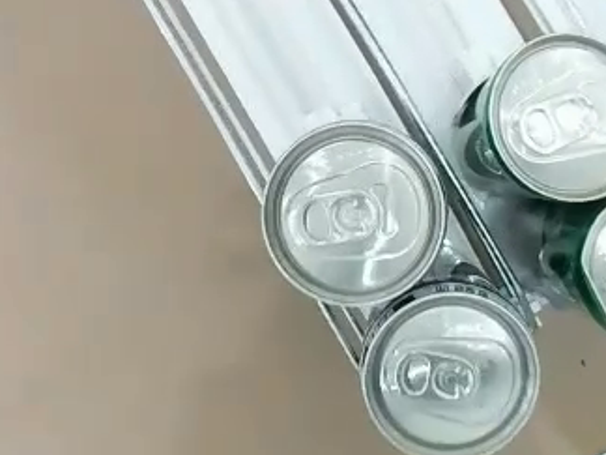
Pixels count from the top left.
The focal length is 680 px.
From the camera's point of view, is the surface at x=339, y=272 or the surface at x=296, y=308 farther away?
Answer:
the surface at x=296, y=308
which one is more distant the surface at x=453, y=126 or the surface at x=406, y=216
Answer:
the surface at x=453, y=126
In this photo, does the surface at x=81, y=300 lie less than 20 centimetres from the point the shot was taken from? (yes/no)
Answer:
no
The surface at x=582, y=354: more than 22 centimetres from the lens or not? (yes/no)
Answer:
yes
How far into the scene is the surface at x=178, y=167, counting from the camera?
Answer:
35.5 centimetres
